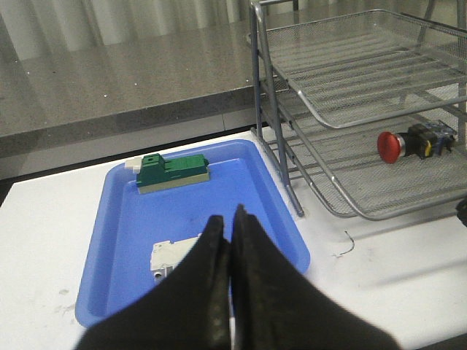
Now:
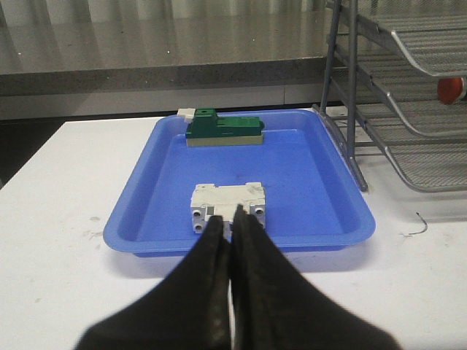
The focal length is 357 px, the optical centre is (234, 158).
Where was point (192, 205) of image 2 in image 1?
[152, 269]
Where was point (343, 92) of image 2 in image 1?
[273, 124]
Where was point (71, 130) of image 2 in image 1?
[20, 194]
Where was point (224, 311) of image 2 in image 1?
on the gripper
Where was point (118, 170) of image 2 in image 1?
[77, 232]
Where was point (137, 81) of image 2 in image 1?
[79, 133]
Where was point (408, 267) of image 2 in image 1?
[341, 288]
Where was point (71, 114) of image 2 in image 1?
[17, 175]
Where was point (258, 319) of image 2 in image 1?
on the gripper
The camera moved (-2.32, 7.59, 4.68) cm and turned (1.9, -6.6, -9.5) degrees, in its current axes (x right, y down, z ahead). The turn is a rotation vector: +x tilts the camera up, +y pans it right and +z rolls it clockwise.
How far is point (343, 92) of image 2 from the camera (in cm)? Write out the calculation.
Match in image 1: (273, 124)
Lens distortion: small
Without the rotation = (273, 124) rotated by (-1.9, 6.6, 9.5) degrees = (319, 146)
Parallax in y = 146 - 92 = 54 px
Pixels from centre = 146 - 158 = -12 px
Depth = (focal length * move down - pixels from centre * move ahead) / parallax = (357 * 7.59 - (-12) * 4.68) / 54 = (2709.63 - (-56.16)) / 54 = 2765.79 / 54 = 51.2 cm
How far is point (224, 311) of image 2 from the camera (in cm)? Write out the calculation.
Match in image 1: it moves with the camera, so can't triangulate
Depth by eye ~ 7.4 cm
